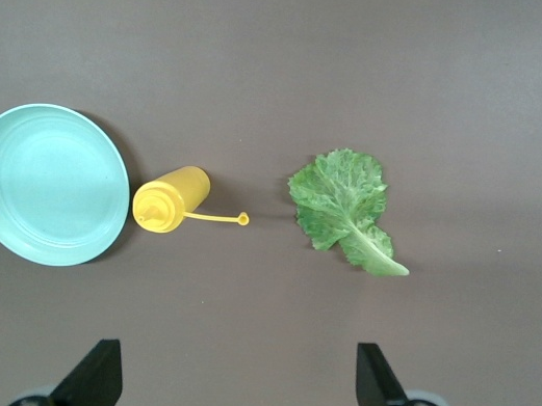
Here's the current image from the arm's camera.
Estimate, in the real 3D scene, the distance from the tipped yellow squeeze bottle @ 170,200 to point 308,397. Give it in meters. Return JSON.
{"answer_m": 0.364}

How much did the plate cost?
The photo can't show what the plate cost.

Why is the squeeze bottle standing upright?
It isn't; it's lying on its side.

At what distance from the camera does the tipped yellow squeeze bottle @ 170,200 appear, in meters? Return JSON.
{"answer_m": 0.352}

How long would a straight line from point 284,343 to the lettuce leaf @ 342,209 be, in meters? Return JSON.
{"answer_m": 0.202}

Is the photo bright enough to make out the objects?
Yes, it's evenly lit.

